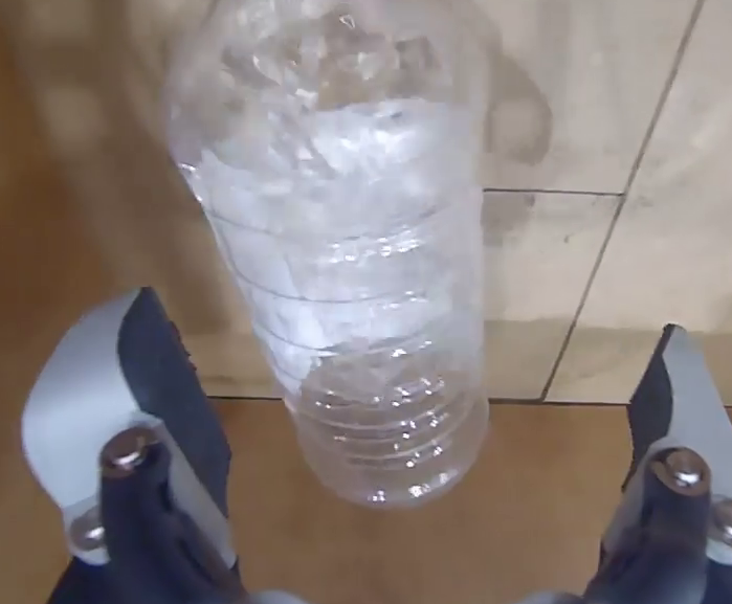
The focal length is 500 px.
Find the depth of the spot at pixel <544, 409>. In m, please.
approx. 0.223 metres
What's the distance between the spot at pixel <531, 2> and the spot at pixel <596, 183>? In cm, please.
approx. 5.8 centimetres
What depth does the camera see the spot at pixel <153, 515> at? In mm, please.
approx. 79 millimetres
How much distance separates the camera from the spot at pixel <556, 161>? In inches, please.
approx. 5.8 inches
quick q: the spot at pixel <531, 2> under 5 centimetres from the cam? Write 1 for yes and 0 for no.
0
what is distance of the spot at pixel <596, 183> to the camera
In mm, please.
approx. 151 millimetres
